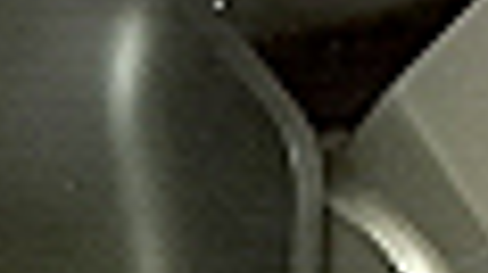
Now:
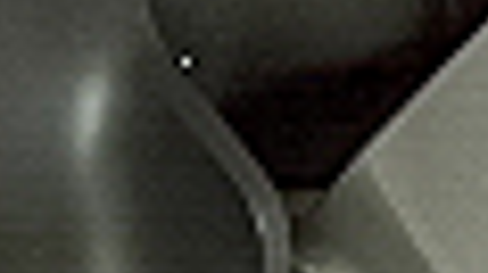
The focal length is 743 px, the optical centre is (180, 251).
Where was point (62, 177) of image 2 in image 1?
[99, 110]
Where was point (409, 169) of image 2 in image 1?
[441, 96]
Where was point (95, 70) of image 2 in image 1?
[133, 4]
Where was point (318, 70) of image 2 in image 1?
[343, 24]
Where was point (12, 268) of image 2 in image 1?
[49, 198]
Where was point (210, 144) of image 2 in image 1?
[246, 78]
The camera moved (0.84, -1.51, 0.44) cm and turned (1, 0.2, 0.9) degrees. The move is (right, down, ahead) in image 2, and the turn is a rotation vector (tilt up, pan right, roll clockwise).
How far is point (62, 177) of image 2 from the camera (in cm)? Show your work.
In image 1: (99, 110)
Lens distortion: small
Without the rotation = (99, 110) rotated by (-1, -0.2, -0.9) degrees = (95, 125)
Parallax in y = 125 - 177 = -52 px
Pixels from centre = 125 - 251 = -126 px
Depth = (focal length * move down - pixels from centre * move ahead) / parallax = (743 * (-1.51) - (-126) * 0.44) / (-52) = (-1121.93 - (-55.44)) / (-52) = -1066.49 / (-52) = 20.5 cm
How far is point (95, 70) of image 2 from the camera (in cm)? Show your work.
In image 1: (133, 4)
Lens distortion: small
Without the rotation = (133, 4) rotated by (-1, -0.2, -0.9) degrees = (127, 19)
Parallax in y = 19 - 70 = -51 px
Pixels from centre = 19 - 251 = -232 px
Depth = (focal length * move down - pixels from centre * move ahead) / parallax = (743 * (-1.51) - (-232) * 0.44) / (-51) = (-1121.93 - (-102.08)) / (-51) = -1019.85 / (-51) = 20.0 cm
